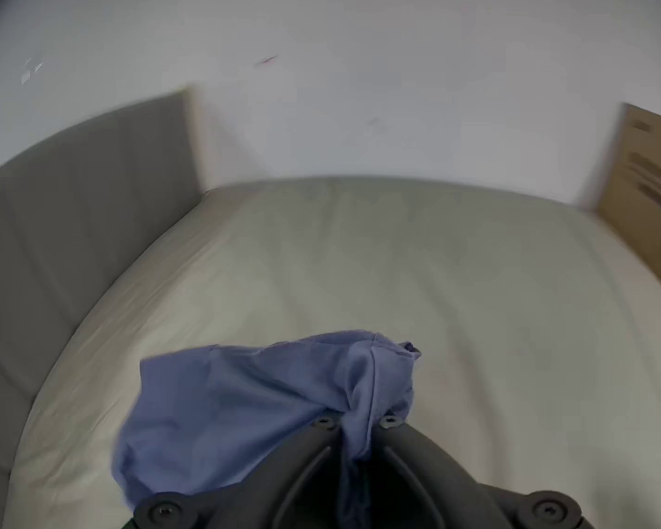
Less than 600 mm between the lens and the spot at x=495, y=307? Yes or no?
Yes.
What's the difference between how far the spot at x=284, y=163 is and how far the spot at x=328, y=322 is from the camera? Use millimetres. Roughly is fine.
490 mm.
Is the separation between the spot at x=228, y=224 and the camera under 400 mm? Yes or no?
No.
Camera distance of the spot at x=471, y=282? Use millimetres. Roughly is fine.
434 mm.
How far do you reckon the spot at x=471, y=282 is from the spot at x=228, y=224? Use millimetres. Roughly is fine.
597 mm.
Distance of the spot at x=181, y=100 from the lens? Use millimetres. Roughly is fine.
721 mm.
